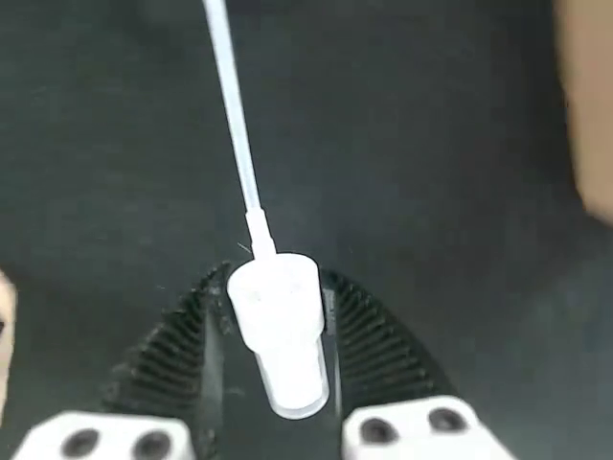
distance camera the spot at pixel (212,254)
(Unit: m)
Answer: 0.173
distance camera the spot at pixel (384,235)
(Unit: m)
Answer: 0.185
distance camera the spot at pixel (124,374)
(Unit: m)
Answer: 0.089
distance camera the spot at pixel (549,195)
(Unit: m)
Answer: 0.194
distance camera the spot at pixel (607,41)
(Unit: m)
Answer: 0.125
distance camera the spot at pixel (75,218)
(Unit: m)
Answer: 0.157
